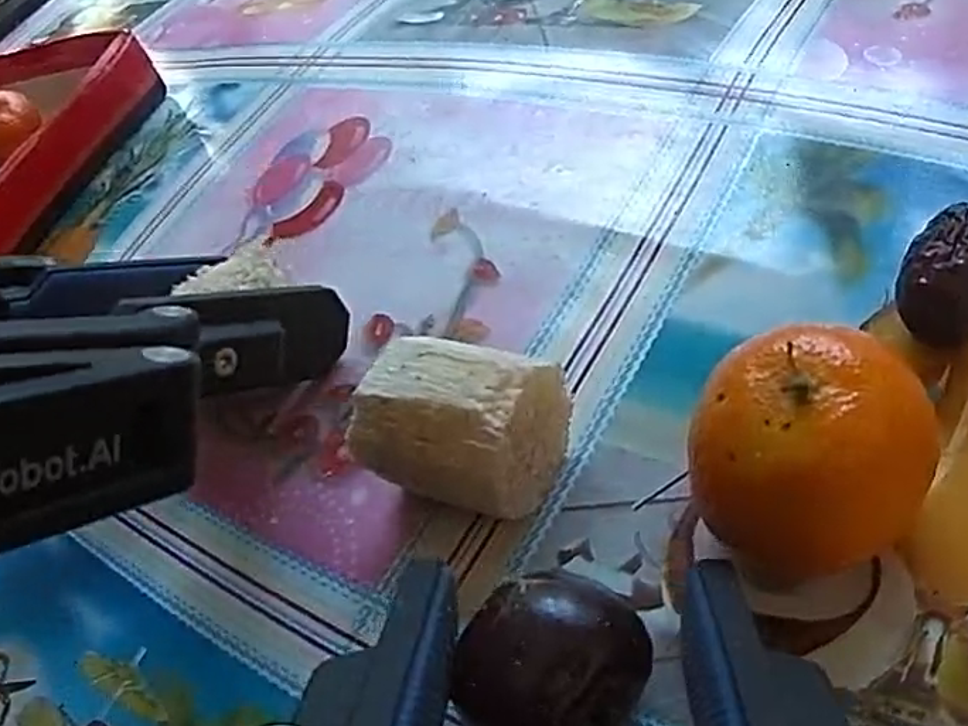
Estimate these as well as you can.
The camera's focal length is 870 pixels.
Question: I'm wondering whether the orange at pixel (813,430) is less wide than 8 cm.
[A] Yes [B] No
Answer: [A]

